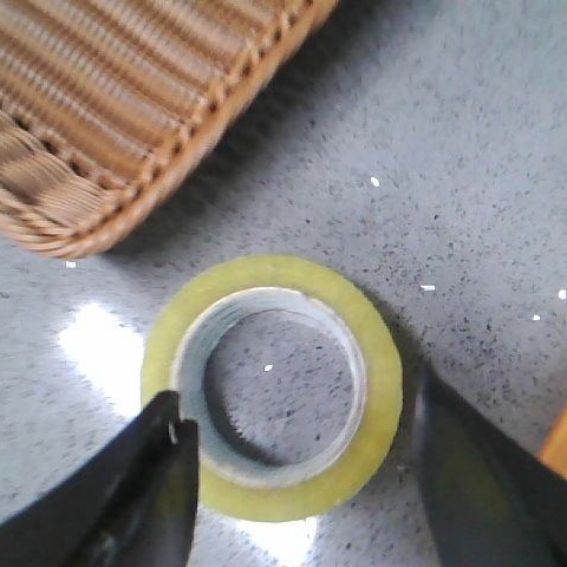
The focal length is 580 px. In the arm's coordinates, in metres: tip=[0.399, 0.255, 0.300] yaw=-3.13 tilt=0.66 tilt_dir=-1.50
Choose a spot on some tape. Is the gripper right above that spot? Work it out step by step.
Tape: pixel (248, 489)
Where the gripper would land: (320, 442)
Error right in the image ≈ -0.028 m
Error up in the image ≈ -0.018 m
Image right, in the arm's axes = (cos(yaw), sin(yaw)) = (cos(-3.13), sin(-3.13)) = (-1.000, -0.012)
Image up, in the arm's axes = (-sin(yaw), cos(yaw)) = (0.012, -1.000)
Move = error right * image right + error up * image up = -0.028 * (-1.000, -0.012) + (-0.018) * (0.012, -1.000) = (0.028, 0.018) m
New position = tip + move = (0.399, 0.255) + (0.028, 0.018) = (0.427, 0.273) m
Length of the move = sqrt(0.028^2 + 0.018^2) = 0.033 m
Lined up (within 0.02 m)? 0.033 >= 0.02, so no
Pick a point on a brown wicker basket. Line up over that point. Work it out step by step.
Brown wicker basket: pixel (70, 112)
Where the gripper would land: (320, 442)
Error right in the image ≈ -0.126 m
Error up in the image ≈ 0.167 m
Image right, in the arm's axes = (cos(yaw), sin(yaw)) = (cos(-3.13), sin(-3.13)) = (-1.000, -0.012)
Image up, in the arm's axes = (-sin(yaw), cos(yaw)) = (0.012, -1.000)
Move = error right * image right + error up * image up = -0.126 * (-1.000, -0.012) + 0.167 * (0.012, -1.000) = (0.128, -0.165) m
New position = tip + move = (0.399, 0.255) + (0.128, -0.165) = (0.527, 0.090) m
Length of the move = sqrt(0.128^2 + (-0.165)^2) = 0.209 m
Lined up before the move (within 0.02 m)? 0.209 >= 0.02, so no
